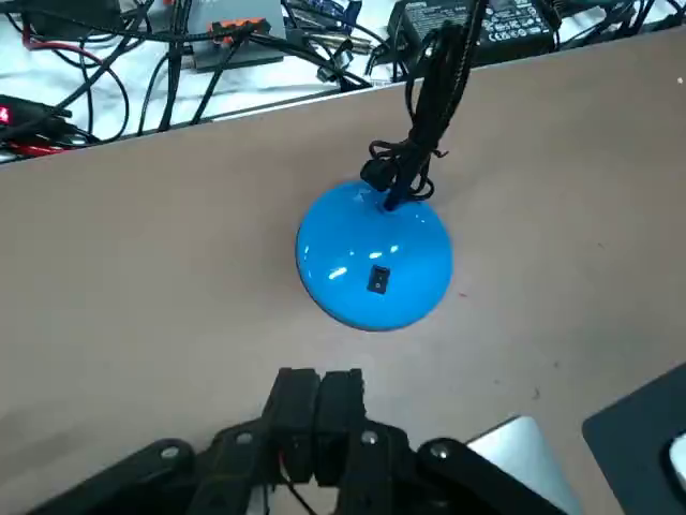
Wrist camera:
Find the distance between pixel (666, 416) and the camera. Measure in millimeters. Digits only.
366
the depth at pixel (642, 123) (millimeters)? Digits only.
498
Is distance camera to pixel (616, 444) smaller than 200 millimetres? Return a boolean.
false
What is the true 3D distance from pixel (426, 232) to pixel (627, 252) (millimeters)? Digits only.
223
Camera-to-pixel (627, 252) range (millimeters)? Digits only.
424
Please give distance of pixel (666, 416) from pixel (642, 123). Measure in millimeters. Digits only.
341
